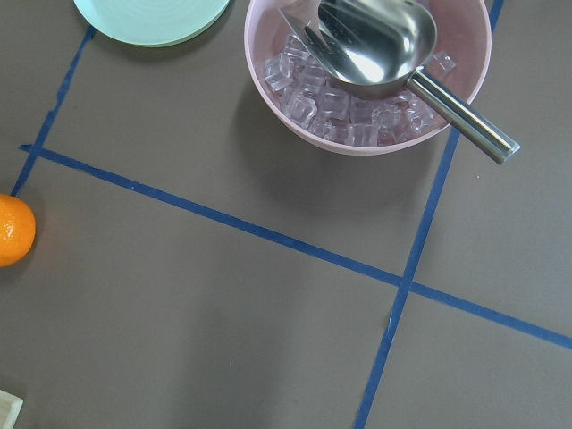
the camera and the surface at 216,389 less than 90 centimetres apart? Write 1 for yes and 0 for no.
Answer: 1
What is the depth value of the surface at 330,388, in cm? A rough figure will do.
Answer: 39 centimetres
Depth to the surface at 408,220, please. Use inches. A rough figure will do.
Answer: 16 inches
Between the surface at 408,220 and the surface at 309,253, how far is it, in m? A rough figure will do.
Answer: 0.10 metres
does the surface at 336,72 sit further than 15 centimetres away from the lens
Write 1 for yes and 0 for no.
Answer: 1
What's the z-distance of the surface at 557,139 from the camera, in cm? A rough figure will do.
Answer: 41 centimetres
